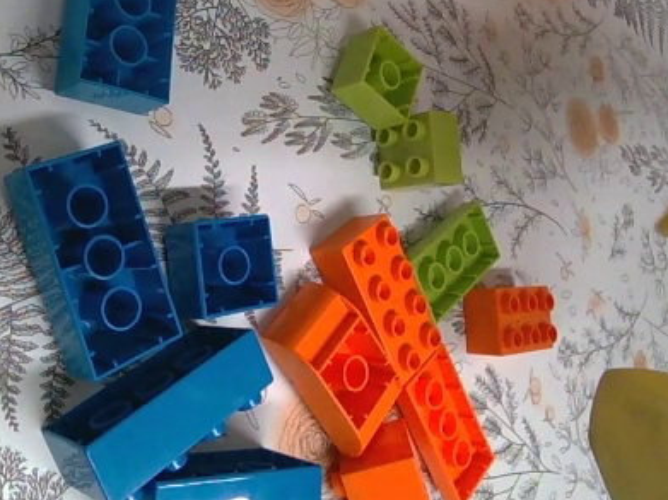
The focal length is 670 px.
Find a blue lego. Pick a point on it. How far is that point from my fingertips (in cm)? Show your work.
Where the fingertips would meet: pixel (262, 403), depth ≈ 9.4 cm
Blue lego: pixel (82, 226), depth ≈ 19.4 cm
Forward = object depth − fingertip depth = 19.4 − 9.4 = 10.0 cm
Right of the fingertips ≈ -5.0 cm
Down from the fingertips ≈ -1.5 cm
Total distance = √(forward² + right² + down²) = √(10.0² + (-5.0)² + (-1.5)²) = 11.3 cm
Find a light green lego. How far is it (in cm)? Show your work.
Position in the image: (378, 74)
Edge pixels: (344, 47), (409, 108)
Size in pixels = √((409 − 344)² + (108 − 47)²) = 89 px
Actual size ≈ 3.9 cm
Depth = focal length × actual size / size in pixels = 670 × 3.9 / 89 = 29.4 cm
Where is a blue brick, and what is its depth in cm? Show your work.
Position in the image: (135, 430)
Edge pixels: (67, 478), (261, 350)
Size in pixels = √((261 − 67)² + (478 − 350)²) = 232 px
Actual size ≈ 6.7 cm
Depth = focal length × actual size / size in pixels = 670 × 6.7 / 232 = 19.3 cm
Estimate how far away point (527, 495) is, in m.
0.338
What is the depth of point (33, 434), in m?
0.196
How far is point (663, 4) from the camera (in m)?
0.562
